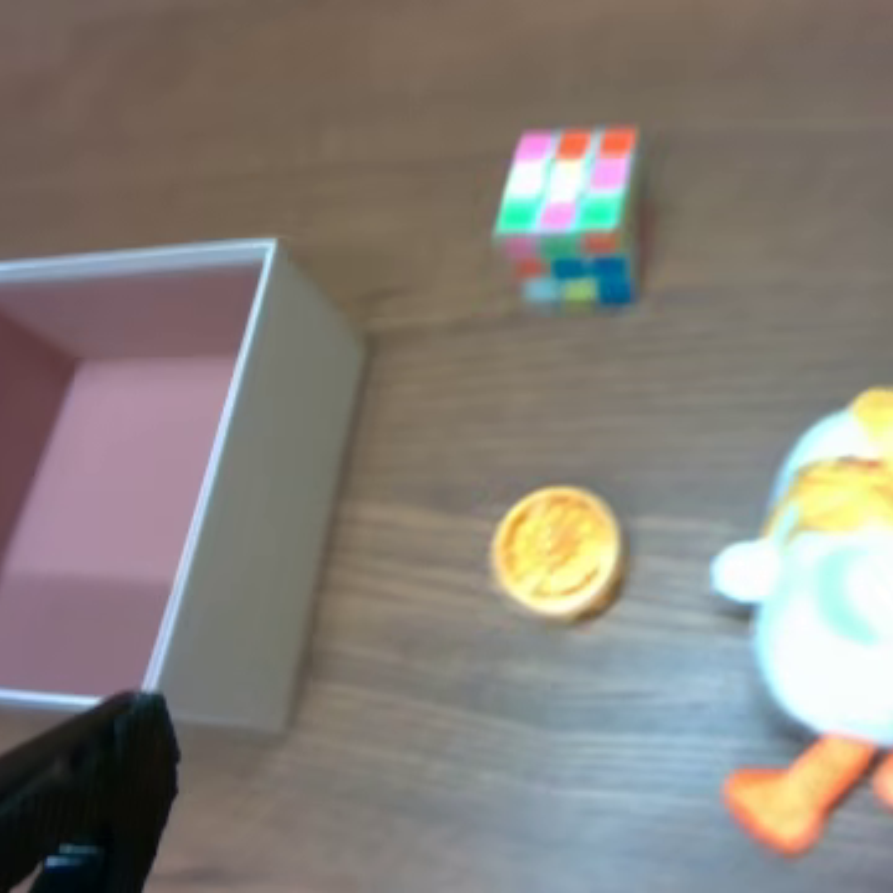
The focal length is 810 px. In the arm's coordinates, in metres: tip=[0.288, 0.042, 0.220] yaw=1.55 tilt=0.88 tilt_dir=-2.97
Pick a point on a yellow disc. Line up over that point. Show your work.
Yellow disc: at (559, 534)
Spot straight below the gripper: (684, 789)
Error right in the picture: about -0.042 m
Error up in the picture: about 0.095 m
Picture right, in the arm's axes = (cos(yaw), sin(yaw)) = (cos(1.55), sin(1.55)) = (0.021, 1.000)
Picture up, in the arm's axes = (-sin(yaw), cos(yaw)) = (-1.000, 0.021)
Move = error right * picture right + error up * picture up = -0.042 * (0.021, 1.000) + 0.095 * (-1.000, 0.021) = (-0.096, -0.040) m
New position = tip + move = (0.288, 0.042) + (-0.096, -0.040) = (0.192, 0.002) m
Length of the move = sqrt((-0.096)^2 + (-0.040)^2) = 0.104 m
Lined up already (within 0.02 m)? 0.104 >= 0.02, so no
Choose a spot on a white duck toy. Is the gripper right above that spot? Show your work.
White duck toy: at (884, 633)
Spot straight below the gripper: (684, 789)
Error right in the picture: about 0.065 m
Error up in the picture: about 0.038 m
Picture right, in the arm's axes = (cos(yaw), sin(yaw)) = (cos(1.55), sin(1.55)) = (0.021, 1.000)
Picture up, in the arm's axes = (-sin(yaw), cos(yaw)) = (-1.000, 0.021)
Move = error right * picture right + error up * picture up = 0.065 * (0.021, 1.000) + 0.038 * (-1.000, 0.021) = (-0.037, 0.066) m
New position = tip + move = (0.288, 0.042) + (-0.037, 0.066) = (0.251, 0.108) m
Length of the move = sqrt((-0.037)^2 + 0.066^2) = 0.076 m
Lined up (within 0.02 m)? 0.076 >= 0.02, so no
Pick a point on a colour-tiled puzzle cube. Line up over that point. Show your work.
Colour-tiled puzzle cube: at (569, 202)
Spot straight below the gripper: (684, 789)
Error right in the picture: about -0.031 m
Error up in the picture: about 0.235 m
Picture right, in the arm's axes = (cos(yaw), sin(yaw)) = (cos(1.55), sin(1.55)) = (0.021, 1.000)
Picture up, in the arm's axes = (-sin(yaw), cos(yaw)) = (-1.000, 0.021)
Move = error right * picture right + error up * picture up = -0.031 * (0.021, 1.000) + 0.235 * (-1.000, 0.021) = (-0.236, -0.026) m
New position = tip + move = (0.288, 0.042) + (-0.236, -0.026) = (0.052, 0.016) m
Length of the move = sqrt((-0.236)^2 + (-0.026)^2) = 0.237 m
Lined up already (within 0.02 m)? 0.237 >= 0.02, so no
